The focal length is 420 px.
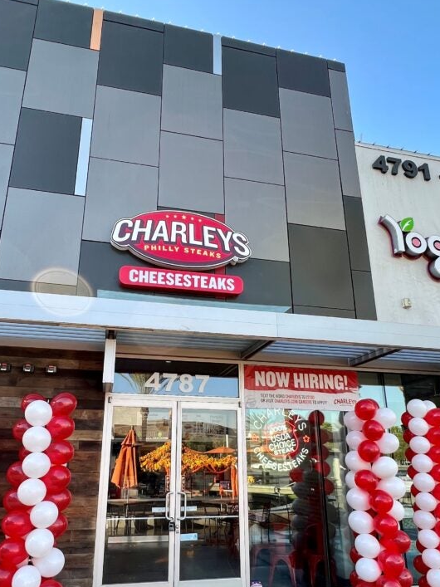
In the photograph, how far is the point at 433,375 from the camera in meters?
6.36

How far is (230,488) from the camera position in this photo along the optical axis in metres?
5.11

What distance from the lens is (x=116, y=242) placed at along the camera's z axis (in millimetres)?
5448

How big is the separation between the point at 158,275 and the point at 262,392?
210 cm

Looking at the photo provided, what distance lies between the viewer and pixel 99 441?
4.87 metres

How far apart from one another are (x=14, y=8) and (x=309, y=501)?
8.31 meters

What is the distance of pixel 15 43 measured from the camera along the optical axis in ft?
20.8

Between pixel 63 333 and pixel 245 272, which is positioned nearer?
pixel 63 333

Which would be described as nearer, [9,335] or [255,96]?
[9,335]

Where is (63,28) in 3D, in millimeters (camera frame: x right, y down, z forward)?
(-2403, -3999, 6662)

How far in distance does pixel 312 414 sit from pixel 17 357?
13.0 ft

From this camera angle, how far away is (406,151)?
306 inches

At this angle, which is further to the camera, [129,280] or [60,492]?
[129,280]

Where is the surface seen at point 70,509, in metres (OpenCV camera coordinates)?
(-1.73, 2.51, 4.50)

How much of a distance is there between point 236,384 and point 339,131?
15.4 ft

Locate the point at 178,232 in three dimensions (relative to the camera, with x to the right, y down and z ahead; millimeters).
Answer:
(-579, -811, 5738)

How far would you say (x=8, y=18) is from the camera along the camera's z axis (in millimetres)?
6472

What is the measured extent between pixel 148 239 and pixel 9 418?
2820 mm

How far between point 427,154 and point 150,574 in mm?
7998

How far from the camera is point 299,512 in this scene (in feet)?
17.3

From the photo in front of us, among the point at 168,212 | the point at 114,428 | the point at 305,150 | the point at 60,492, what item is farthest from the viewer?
the point at 305,150

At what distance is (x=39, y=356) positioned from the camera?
501 cm

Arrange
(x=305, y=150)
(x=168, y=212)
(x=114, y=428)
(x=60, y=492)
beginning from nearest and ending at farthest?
(x=60, y=492) → (x=114, y=428) → (x=168, y=212) → (x=305, y=150)
